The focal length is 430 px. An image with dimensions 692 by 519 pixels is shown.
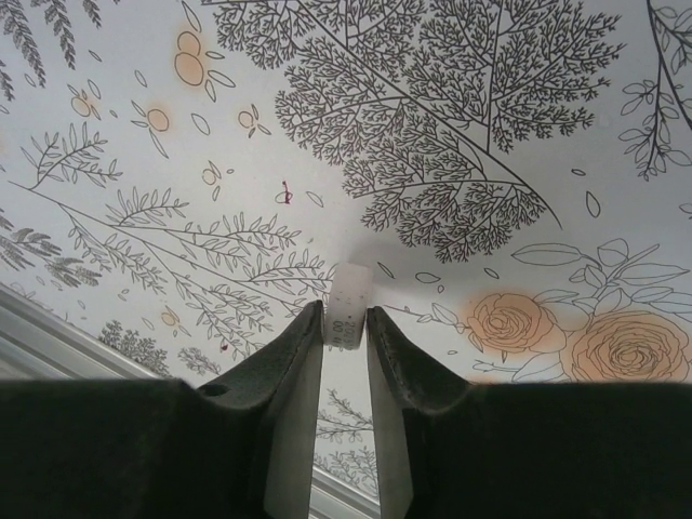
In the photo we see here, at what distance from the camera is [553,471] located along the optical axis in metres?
0.030

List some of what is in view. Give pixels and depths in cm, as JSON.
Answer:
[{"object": "small white bottle cap", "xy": [351, 301], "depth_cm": 14.7}]

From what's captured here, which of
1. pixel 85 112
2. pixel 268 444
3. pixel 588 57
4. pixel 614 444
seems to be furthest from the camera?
pixel 85 112

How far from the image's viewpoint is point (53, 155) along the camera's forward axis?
0.176 m

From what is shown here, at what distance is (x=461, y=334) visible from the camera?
6.38 inches

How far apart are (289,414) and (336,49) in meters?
0.102

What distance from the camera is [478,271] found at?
14.8 cm

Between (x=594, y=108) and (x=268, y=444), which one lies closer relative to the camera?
(x=268, y=444)

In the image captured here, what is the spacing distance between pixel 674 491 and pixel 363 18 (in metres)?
0.124

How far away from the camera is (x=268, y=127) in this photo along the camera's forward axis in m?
0.143

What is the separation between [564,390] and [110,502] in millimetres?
35

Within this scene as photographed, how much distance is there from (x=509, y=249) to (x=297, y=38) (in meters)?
0.094

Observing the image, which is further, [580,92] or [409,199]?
[409,199]

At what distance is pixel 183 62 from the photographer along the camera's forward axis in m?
0.140

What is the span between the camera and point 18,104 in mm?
168

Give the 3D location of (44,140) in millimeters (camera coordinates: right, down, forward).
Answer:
(-125, -49, 173)

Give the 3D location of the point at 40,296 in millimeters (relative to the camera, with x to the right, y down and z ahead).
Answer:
(-166, 21, 227)

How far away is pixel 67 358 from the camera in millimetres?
251
